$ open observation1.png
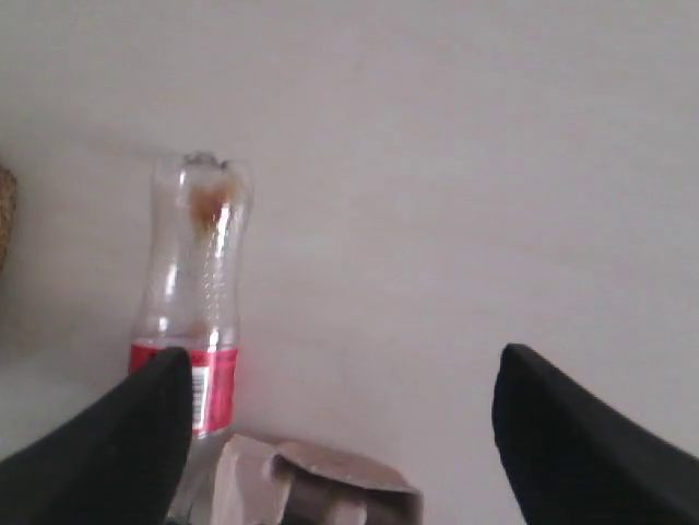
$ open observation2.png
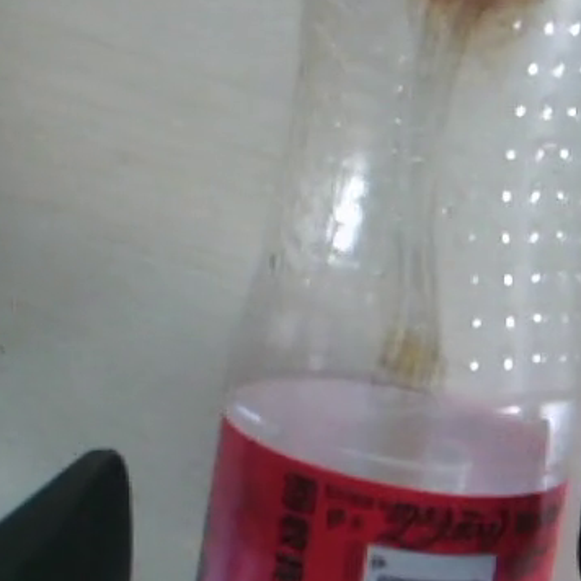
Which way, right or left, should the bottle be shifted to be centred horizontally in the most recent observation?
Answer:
left
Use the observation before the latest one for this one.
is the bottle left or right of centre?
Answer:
left
